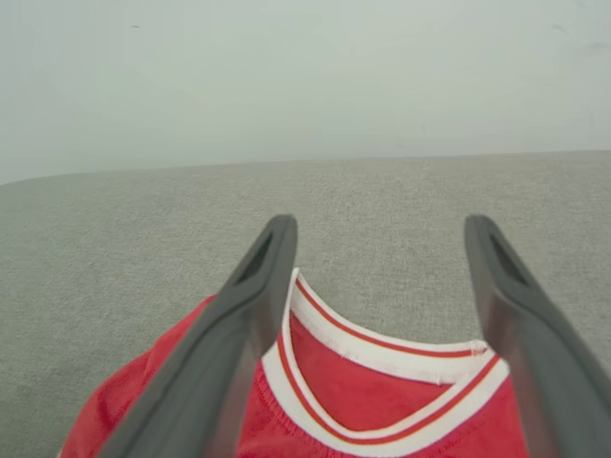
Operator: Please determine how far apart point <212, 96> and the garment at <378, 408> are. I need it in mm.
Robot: 578 mm
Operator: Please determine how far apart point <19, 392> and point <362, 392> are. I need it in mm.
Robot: 231 mm
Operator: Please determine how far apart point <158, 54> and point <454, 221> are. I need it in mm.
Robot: 546 mm
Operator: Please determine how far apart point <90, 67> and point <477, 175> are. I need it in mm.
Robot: 644 mm
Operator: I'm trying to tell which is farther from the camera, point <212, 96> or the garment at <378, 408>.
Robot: Point <212, 96>
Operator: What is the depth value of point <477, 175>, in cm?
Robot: 39.9 cm
